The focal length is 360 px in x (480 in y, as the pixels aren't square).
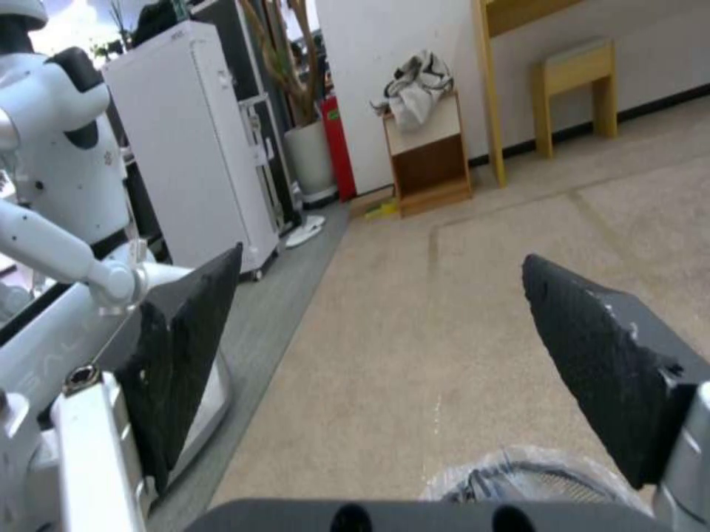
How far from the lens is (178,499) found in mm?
937

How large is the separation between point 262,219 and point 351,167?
785mm

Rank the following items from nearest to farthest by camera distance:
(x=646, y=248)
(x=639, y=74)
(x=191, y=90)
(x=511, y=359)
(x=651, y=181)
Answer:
(x=511, y=359)
(x=646, y=248)
(x=651, y=181)
(x=191, y=90)
(x=639, y=74)

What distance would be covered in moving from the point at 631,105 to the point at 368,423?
224.0cm

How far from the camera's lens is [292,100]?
9.847 feet

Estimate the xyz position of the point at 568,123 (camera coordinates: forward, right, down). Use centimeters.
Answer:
(219.4, 130.5, -65.1)

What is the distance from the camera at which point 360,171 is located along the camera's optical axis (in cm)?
262.2

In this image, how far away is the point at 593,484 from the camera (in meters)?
0.356

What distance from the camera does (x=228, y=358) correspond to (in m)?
1.454

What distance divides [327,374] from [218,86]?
4.618 ft

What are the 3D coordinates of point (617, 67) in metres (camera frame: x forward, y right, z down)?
(2.088, 1.529, -0.863)

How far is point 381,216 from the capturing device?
2230 mm

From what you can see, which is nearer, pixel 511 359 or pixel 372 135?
pixel 511 359

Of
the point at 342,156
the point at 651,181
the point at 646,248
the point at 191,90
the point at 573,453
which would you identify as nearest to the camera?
the point at 573,453

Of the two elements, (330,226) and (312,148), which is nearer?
(330,226)

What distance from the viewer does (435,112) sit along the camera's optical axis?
1.876m

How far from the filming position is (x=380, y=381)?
3.432 ft

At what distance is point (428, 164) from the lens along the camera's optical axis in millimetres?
2219

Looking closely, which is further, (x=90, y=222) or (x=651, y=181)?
(x=651, y=181)

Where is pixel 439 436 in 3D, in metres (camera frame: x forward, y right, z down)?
(0.831, 0.196, 0.297)

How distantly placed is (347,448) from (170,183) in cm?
163.1

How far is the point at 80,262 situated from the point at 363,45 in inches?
79.78

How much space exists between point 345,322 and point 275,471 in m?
0.548
